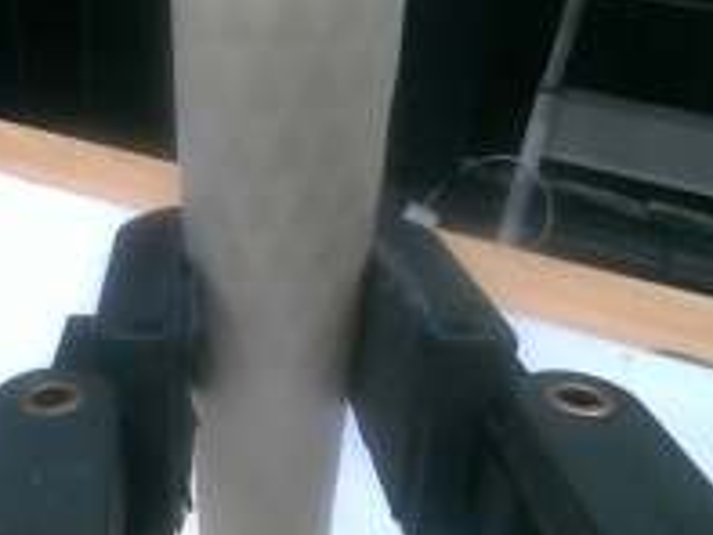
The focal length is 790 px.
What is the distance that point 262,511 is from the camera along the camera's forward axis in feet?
0.352

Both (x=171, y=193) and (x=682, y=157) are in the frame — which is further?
(x=682, y=157)

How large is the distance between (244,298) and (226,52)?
2.8 centimetres

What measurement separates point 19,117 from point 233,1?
1.474 m

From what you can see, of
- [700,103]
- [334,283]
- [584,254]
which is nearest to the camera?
[334,283]

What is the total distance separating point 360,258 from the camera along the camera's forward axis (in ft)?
0.298

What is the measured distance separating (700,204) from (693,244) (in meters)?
0.093

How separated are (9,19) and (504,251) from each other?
1.154 m

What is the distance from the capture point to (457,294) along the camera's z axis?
0.281ft

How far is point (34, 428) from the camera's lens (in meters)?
0.063

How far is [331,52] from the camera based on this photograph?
7.3 centimetres

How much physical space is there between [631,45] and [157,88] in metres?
0.871

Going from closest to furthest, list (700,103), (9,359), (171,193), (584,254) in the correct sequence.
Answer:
(9,359) → (171,193) → (700,103) → (584,254)

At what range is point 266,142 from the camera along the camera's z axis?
77mm

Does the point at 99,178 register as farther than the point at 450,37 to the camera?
No

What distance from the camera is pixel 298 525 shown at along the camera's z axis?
0.374 ft

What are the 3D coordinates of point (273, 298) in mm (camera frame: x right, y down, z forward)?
(-9, 3, 87)

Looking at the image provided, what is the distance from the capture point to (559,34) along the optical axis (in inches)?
59.22

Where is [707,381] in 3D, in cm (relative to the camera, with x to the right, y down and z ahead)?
(14.3, 4.7, 36.0)

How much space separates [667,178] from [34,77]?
3.972 feet

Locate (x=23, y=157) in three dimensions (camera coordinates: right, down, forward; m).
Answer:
(-0.218, -0.073, 0.487)

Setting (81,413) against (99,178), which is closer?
(81,413)

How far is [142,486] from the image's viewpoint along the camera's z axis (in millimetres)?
77
